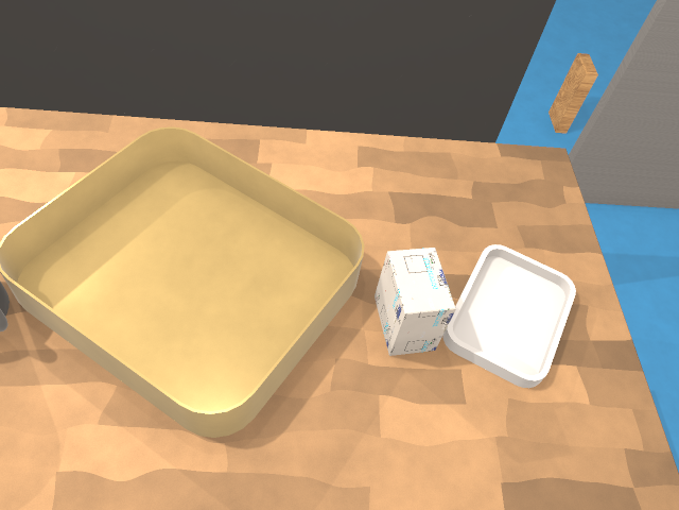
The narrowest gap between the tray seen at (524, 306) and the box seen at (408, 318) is 1.2 centimetres.
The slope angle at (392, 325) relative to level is 90°.
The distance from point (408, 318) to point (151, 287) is 25.9 centimetres.
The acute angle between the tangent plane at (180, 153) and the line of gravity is 0°.
